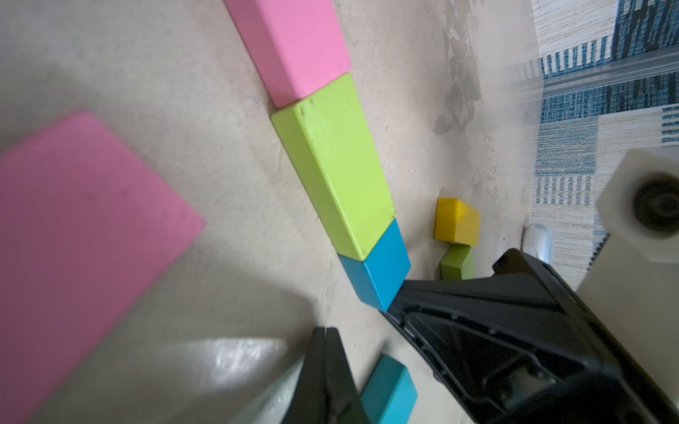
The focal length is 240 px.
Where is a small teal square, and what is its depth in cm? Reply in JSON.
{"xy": [378, 274], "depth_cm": 9.9}
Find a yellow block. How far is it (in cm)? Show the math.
Location: (458, 218)
Endpoints: (455, 242), (460, 200)
Size in pixels = √((460 - 455)² + (242 - 200)²) = 42 px
True size ≈ 2.8 cm
Distance = focal length × true size / size in pixels = 240 × 2.8 / 42 = 16.0 cm
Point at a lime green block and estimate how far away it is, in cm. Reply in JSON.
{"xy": [321, 127], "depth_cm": 7.5}
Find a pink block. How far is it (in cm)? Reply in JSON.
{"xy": [291, 31], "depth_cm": 6.5}
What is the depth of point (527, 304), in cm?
11.2
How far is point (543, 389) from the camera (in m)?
0.097
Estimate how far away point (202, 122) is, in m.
0.062
